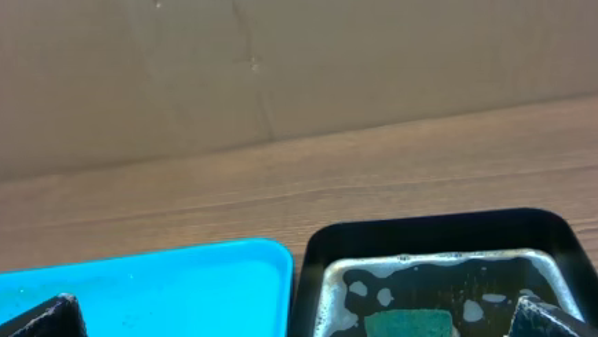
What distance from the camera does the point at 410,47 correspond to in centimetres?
56.3

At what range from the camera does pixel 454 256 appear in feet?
1.156

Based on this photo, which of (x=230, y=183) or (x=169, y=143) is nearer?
(x=230, y=183)

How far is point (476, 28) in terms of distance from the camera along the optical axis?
0.540 metres

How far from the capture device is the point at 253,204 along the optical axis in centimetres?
51.5

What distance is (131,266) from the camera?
17.35 inches

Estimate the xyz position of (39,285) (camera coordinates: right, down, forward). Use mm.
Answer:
(-264, 118, 451)

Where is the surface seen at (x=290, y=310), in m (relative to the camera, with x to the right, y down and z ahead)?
(-0.006, 0.105, 0.335)

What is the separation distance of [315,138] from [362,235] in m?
0.292

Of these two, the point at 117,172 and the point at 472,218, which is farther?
the point at 117,172

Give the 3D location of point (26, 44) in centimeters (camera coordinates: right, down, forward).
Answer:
(-39.4, -18.0, 63.3)

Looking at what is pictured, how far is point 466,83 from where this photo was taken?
1.896ft

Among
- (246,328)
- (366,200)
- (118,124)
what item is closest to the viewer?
(246,328)

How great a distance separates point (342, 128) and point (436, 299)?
13.78 inches

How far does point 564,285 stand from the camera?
304mm

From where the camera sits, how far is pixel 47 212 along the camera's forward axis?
0.618 m

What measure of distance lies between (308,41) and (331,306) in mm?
359

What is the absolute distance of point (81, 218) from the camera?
58.1 cm

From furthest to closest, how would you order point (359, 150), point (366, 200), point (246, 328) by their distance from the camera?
point (359, 150) → point (366, 200) → point (246, 328)

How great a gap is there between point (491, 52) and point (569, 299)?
352 millimetres

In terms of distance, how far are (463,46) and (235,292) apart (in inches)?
15.93

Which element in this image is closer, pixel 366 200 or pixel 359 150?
pixel 366 200

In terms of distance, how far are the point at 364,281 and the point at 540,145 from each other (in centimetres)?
27.7
